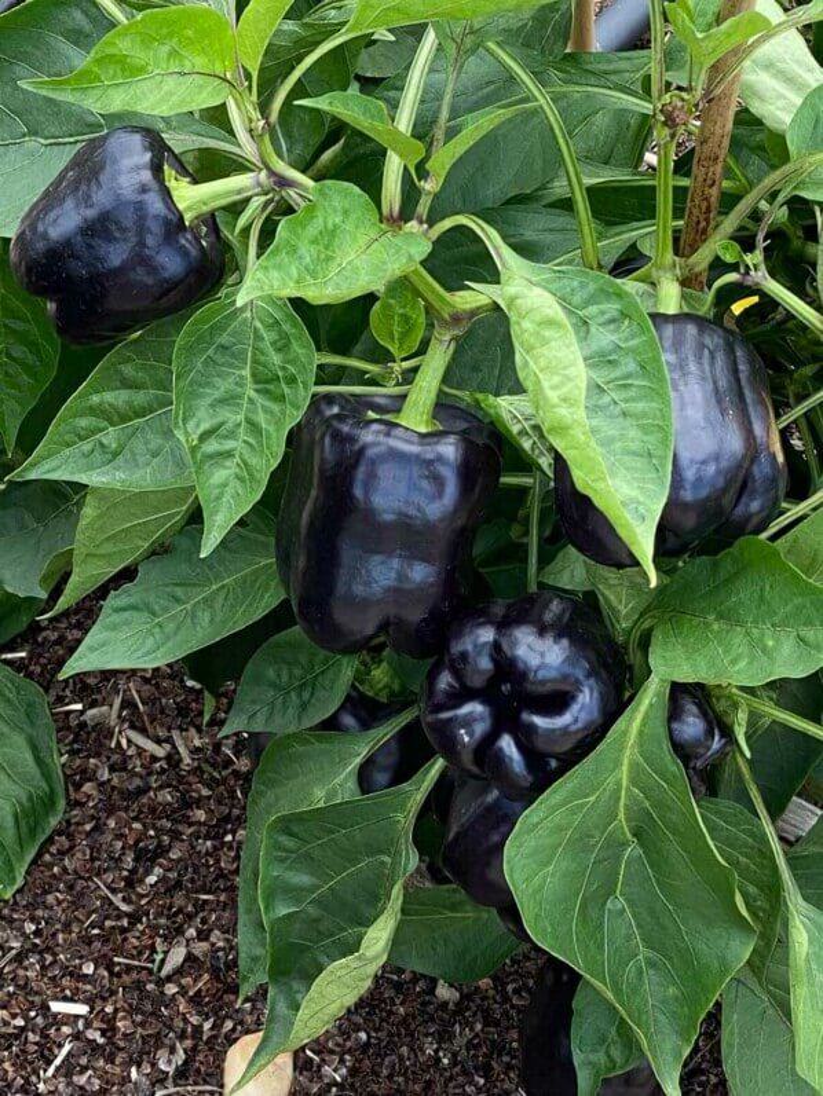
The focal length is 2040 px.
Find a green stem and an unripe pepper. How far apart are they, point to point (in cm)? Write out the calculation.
Green stem: pixel (563, 146), depth ≈ 73.3 cm
Unripe pepper: pixel (381, 523), depth ≈ 73.3 cm
Offset across the image ≈ 15.0 cm
Depth offset = 73.3 - 73.3 = 0.0 cm
Distance = √(offset across the image² + depth offset²) = √(15.0² + 0.0²) = 15.0 cm
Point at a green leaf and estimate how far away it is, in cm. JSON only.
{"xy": [633, 884], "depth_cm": 73.2}
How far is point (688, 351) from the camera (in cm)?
68.1
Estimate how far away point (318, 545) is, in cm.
74.8
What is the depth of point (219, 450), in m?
0.665
